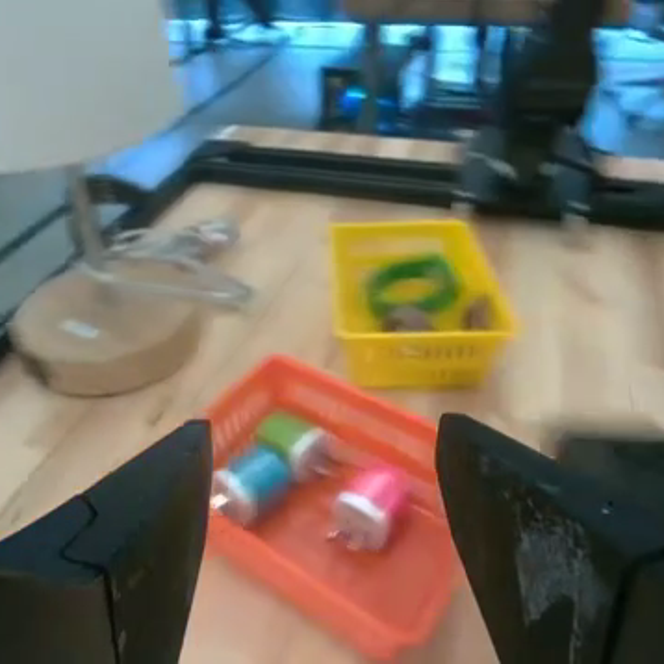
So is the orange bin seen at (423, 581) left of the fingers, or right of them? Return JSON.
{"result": "right"}

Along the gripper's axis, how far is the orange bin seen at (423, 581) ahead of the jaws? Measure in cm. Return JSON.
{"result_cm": 14.7}

